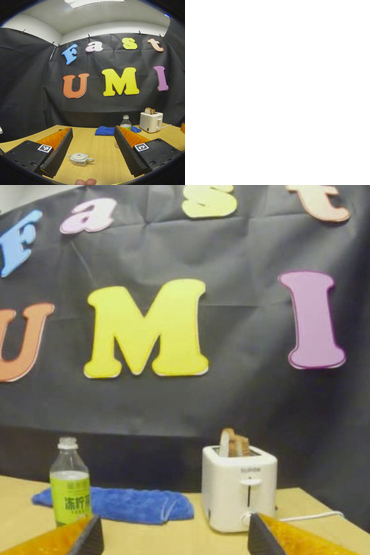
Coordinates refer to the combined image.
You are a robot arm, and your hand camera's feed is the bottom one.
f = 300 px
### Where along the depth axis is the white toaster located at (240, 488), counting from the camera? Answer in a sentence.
The camera sees the white toaster located at (240, 488) at a depth of 447 millimetres.

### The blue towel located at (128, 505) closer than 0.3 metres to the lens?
No

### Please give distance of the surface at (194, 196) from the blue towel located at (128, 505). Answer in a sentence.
The direct distance between the surface at (194, 196) and the blue towel located at (128, 505) works out to 1224 millimetres.

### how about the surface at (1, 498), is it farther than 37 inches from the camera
No

